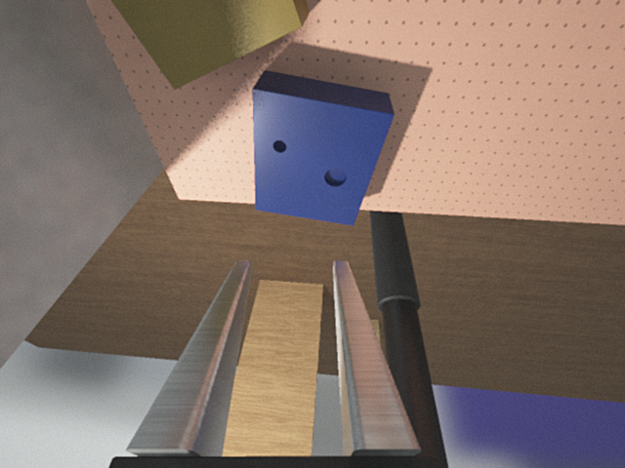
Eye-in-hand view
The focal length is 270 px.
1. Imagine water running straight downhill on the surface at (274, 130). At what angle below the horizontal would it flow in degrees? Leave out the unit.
0
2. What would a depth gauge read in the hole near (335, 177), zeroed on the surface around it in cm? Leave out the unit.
0.8
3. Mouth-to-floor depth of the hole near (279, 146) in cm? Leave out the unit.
1.1
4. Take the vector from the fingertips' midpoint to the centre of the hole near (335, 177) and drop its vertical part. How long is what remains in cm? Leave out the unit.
7.6
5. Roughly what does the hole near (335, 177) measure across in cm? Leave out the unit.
2.5
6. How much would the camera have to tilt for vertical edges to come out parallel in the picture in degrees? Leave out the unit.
43
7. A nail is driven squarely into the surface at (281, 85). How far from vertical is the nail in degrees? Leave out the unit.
90
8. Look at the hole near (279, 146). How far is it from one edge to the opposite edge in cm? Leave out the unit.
1.5
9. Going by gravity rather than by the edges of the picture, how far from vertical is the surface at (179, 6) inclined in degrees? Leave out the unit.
90
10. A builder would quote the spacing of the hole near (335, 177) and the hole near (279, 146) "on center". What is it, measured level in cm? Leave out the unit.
7.1
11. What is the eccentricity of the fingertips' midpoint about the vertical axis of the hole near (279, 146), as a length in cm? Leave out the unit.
5.4
